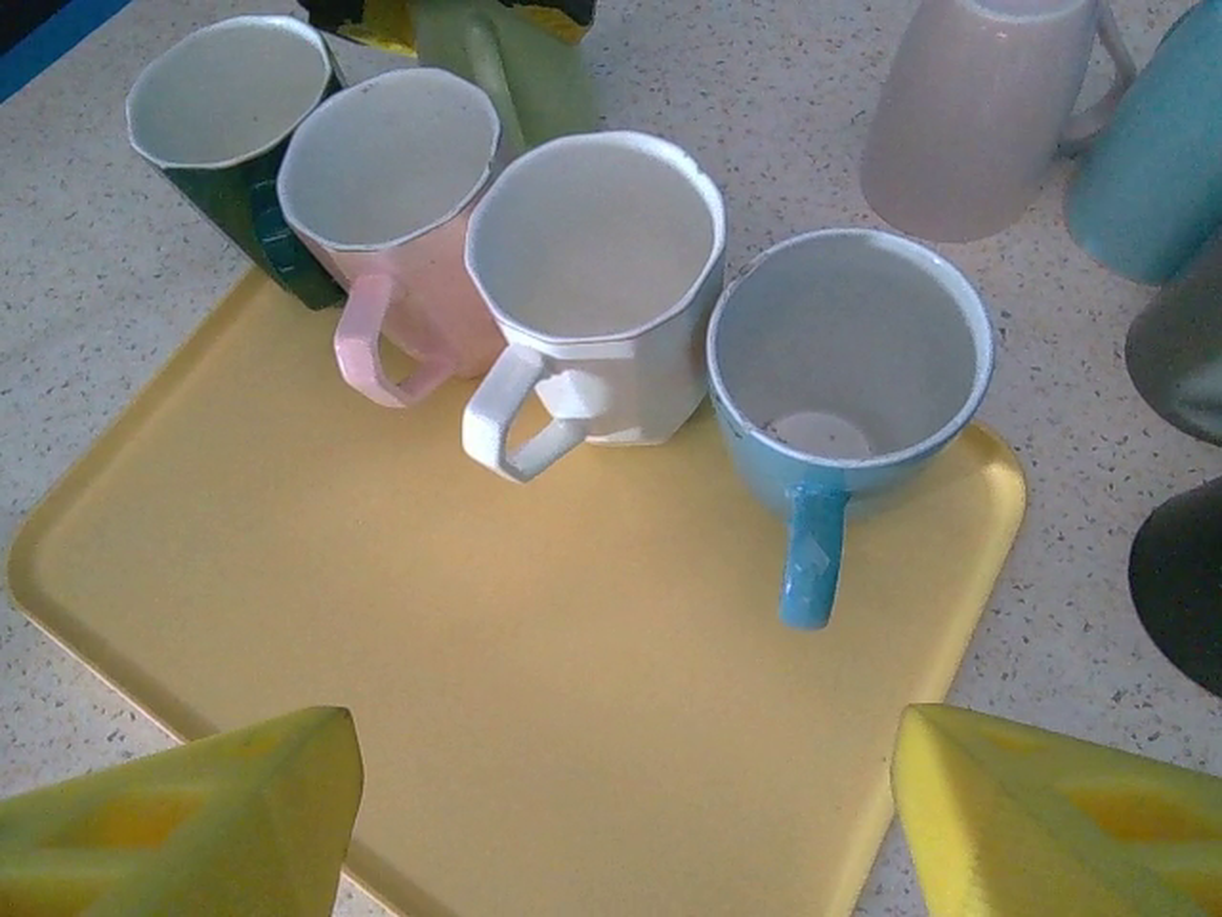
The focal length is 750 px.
Which direction, right or left, is a sideways-moving arm going if it passes over the teal cup @ (1165,155) before the white mug @ (592,268)? left
From the viewpoint of someone looking out from the camera, is the dark mug @ (220,106) on their left or right? left
To get the blue mug @ (850,363) sliding away from the teal cup @ (1165,155), which side of it do I hit, right or left, camera view? right
Which side of the image has the pink mug @ (392,182) in it, right or left? left
Pushing the dark mug @ (220,106) in a straight line until it touches the blue mug @ (850,363): which way does the dark mug @ (220,106) travel in the camera's view, right or left? right
